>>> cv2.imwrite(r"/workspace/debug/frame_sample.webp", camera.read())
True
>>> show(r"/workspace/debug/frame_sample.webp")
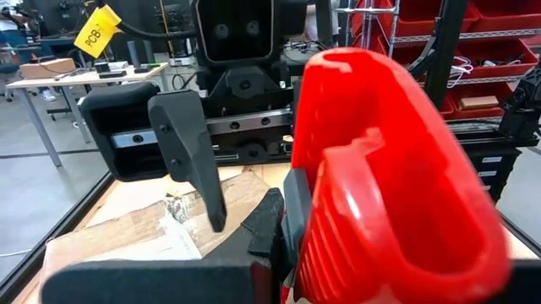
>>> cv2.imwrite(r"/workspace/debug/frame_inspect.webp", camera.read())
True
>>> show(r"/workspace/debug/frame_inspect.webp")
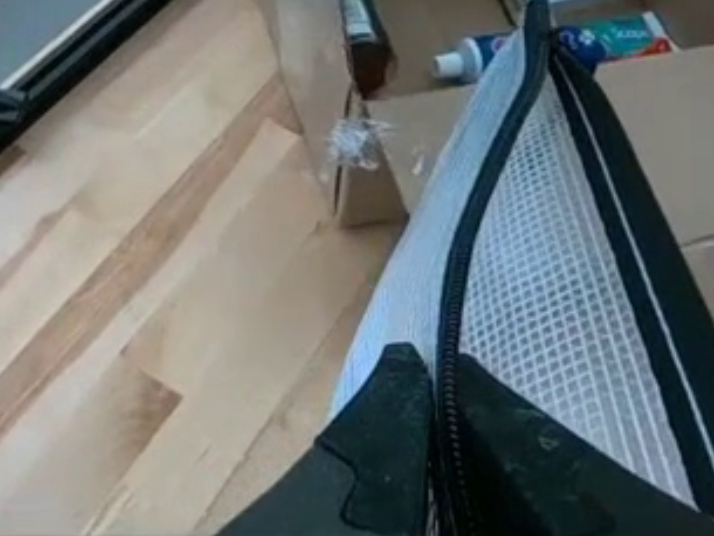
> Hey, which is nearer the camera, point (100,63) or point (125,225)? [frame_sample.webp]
point (125,225)
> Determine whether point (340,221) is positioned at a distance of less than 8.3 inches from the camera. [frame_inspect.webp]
no
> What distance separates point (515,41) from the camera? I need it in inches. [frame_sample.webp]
82.5
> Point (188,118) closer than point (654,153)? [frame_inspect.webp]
no
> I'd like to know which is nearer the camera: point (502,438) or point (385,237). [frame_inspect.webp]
point (502,438)
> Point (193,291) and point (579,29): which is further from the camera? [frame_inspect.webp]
point (579,29)
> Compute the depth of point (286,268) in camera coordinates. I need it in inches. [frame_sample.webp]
3.0
